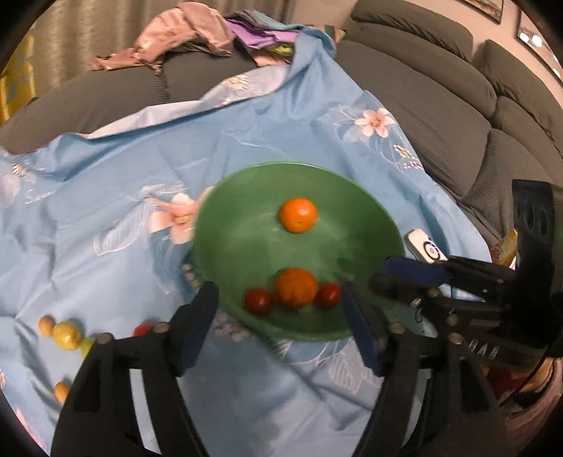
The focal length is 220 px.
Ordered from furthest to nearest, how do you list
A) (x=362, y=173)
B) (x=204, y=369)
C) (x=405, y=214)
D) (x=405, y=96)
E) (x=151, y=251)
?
(x=405, y=96) > (x=362, y=173) > (x=405, y=214) > (x=151, y=251) > (x=204, y=369)

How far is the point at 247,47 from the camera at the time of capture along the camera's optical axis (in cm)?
42.2

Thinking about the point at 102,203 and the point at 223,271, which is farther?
the point at 102,203

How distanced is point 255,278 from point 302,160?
26.6 centimetres

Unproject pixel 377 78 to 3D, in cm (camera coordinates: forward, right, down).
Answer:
(52.7, 31.3, -49.8)

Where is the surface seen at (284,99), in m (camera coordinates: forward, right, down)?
(0.517, 0.005, -0.360)

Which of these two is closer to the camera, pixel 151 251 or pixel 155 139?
pixel 151 251

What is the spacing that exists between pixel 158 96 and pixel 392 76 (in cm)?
71.0

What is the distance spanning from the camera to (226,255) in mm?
231

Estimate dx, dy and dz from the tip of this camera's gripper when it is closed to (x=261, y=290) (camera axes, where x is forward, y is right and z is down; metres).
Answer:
(0.073, -0.020, 0.024)

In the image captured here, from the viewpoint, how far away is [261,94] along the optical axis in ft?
1.543

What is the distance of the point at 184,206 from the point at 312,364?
0.244 metres

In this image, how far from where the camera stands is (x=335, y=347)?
193mm

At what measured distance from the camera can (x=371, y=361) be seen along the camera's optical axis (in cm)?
6.7

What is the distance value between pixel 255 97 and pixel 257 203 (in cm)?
36.4

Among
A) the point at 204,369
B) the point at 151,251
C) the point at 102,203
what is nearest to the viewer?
the point at 204,369

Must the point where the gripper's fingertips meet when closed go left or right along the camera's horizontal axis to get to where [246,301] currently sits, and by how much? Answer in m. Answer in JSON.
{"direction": "left", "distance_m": 0.034}

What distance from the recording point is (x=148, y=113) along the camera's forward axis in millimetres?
360

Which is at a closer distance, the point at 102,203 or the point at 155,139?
the point at 102,203

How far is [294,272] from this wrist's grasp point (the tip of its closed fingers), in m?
0.080

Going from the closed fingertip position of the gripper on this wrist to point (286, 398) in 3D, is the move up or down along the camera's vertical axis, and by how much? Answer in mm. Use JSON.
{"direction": "down", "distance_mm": 106}

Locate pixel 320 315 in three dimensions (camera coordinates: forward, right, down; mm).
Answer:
(209, 39, 88)

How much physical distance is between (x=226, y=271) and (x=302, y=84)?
1.856 feet

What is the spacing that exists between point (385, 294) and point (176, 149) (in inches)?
15.93

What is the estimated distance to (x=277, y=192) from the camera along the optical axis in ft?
0.902

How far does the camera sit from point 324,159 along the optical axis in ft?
1.396

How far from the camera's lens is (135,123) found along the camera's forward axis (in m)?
0.345
